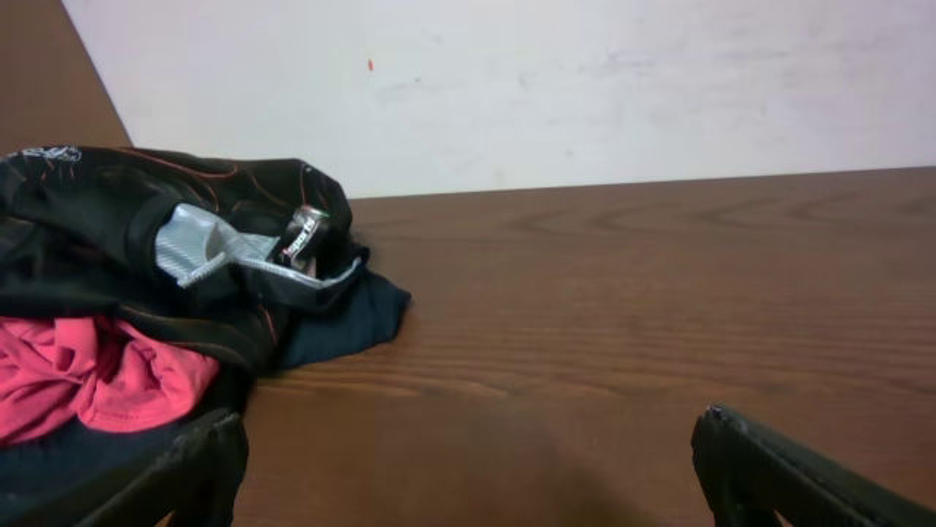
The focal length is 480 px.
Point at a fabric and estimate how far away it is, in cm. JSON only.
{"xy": [79, 270], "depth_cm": 27.3}
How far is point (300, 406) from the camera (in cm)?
33.5
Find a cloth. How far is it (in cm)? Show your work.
Pixel: (359, 327)
Edges: (297, 366), (400, 289)
Apparent size = √((400 - 297)² + (366 - 289)²) = 129 px
Actual size ≈ 10.1 cm
Depth = focal length · actual size / apparent size = 480 · 10.1 / 129 = 37.6 cm
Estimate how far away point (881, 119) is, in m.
0.531
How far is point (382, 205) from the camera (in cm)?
62.4
